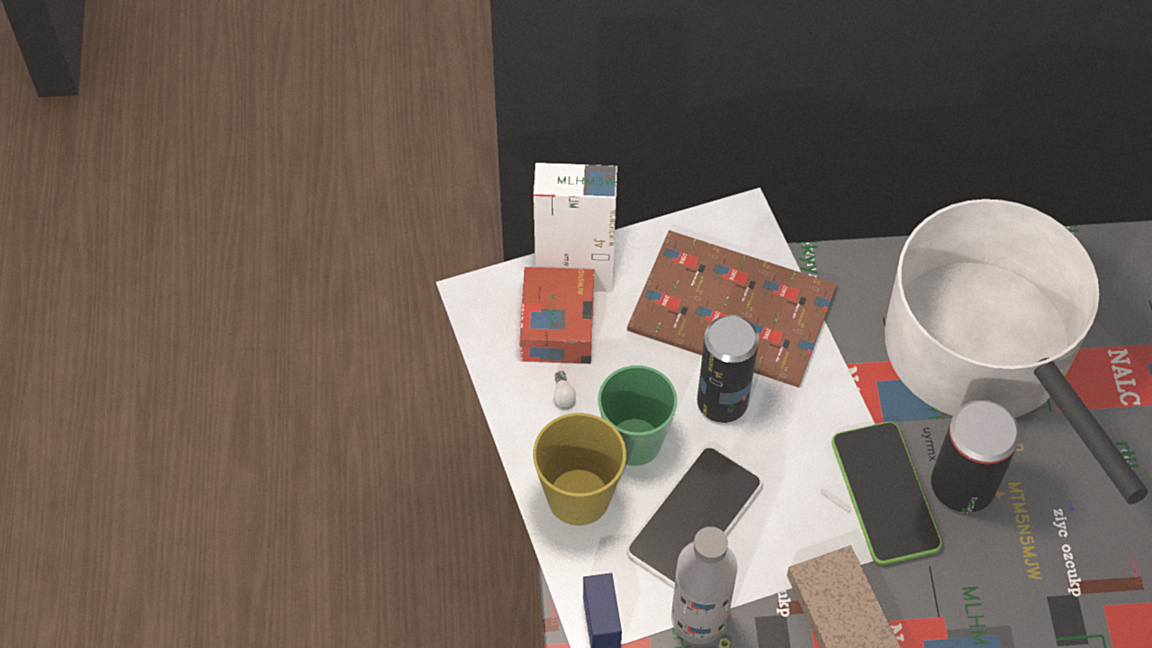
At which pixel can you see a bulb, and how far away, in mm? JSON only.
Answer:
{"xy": [563, 390], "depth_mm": 1944}

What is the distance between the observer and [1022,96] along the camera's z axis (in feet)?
7.99

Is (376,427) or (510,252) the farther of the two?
(376,427)

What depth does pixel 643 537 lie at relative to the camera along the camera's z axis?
187.6cm

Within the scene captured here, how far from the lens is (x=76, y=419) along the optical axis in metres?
2.98

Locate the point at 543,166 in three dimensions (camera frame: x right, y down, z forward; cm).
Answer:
(-3.3, -15.7, 189.8)

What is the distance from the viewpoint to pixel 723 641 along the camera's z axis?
6.000ft

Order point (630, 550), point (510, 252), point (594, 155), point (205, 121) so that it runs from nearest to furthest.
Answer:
1. point (630, 550)
2. point (594, 155)
3. point (510, 252)
4. point (205, 121)

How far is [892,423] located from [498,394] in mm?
404

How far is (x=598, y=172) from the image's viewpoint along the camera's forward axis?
6.216 feet

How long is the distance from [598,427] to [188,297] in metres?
1.41

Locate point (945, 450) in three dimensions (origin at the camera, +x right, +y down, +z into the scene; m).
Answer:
(0.357, 0.122, 1.842)

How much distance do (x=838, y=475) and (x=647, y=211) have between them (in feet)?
2.48

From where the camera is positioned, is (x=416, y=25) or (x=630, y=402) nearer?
(x=630, y=402)

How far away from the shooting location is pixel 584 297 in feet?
6.47

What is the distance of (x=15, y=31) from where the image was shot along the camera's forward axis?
3151 millimetres

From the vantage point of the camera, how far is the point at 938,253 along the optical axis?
2020mm

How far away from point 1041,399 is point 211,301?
5.163ft
